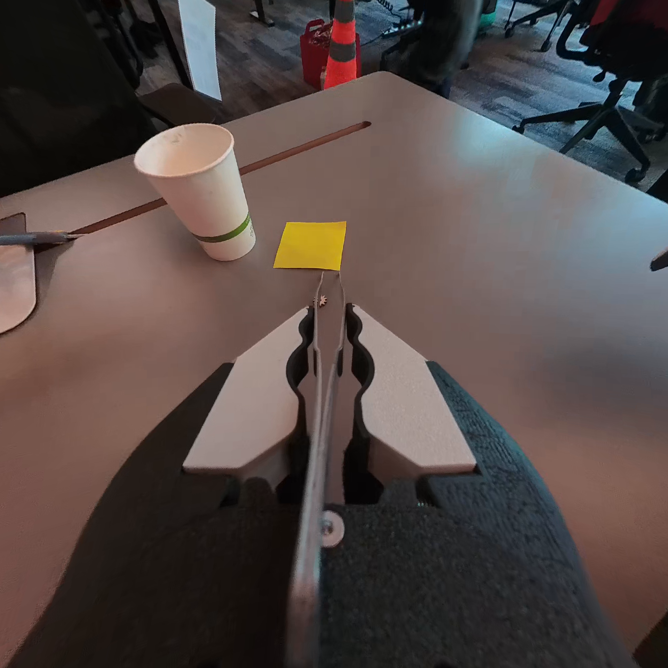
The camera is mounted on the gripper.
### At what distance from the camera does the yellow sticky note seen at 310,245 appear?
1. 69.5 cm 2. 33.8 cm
2

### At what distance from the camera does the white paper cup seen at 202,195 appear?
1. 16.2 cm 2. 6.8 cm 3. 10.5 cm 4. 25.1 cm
4

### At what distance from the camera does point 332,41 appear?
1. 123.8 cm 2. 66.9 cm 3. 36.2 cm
1

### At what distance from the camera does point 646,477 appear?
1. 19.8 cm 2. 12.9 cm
1

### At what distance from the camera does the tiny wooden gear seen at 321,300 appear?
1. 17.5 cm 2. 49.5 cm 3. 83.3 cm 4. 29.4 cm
4

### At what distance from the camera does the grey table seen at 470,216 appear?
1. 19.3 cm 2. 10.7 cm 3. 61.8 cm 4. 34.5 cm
4

